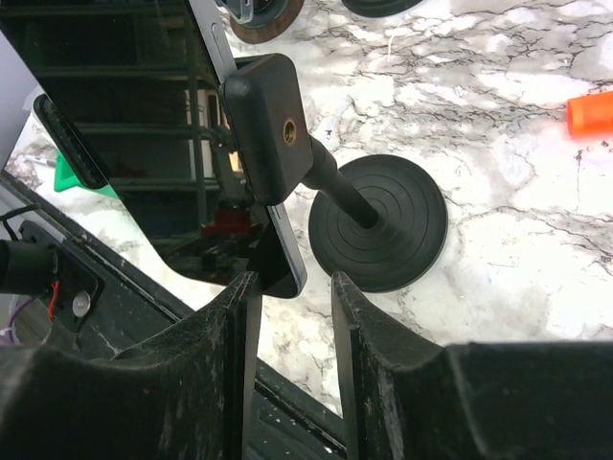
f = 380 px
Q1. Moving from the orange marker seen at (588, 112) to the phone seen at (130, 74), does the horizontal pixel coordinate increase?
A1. no

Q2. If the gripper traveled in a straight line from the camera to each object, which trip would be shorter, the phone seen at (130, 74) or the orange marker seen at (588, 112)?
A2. the phone

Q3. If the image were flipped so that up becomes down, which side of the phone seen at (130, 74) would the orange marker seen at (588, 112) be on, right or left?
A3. right

